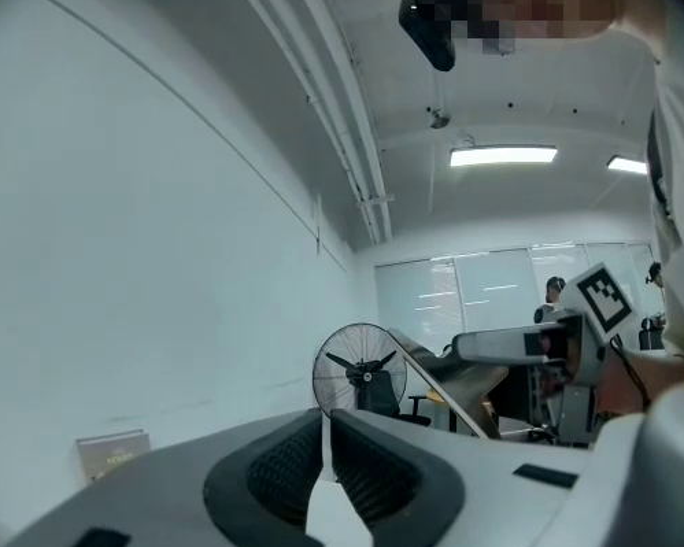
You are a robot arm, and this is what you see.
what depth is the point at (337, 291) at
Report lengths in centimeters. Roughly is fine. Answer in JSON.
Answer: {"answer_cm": 215}
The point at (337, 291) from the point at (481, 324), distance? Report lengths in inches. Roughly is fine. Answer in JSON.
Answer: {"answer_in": 78}
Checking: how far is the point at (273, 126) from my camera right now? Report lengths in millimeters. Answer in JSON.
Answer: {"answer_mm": 1394}
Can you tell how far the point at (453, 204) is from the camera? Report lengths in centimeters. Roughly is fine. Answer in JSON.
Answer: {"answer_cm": 307}
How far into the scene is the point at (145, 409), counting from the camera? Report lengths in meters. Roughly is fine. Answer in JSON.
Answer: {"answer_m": 0.32}
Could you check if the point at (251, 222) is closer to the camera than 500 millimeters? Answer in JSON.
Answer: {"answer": false}
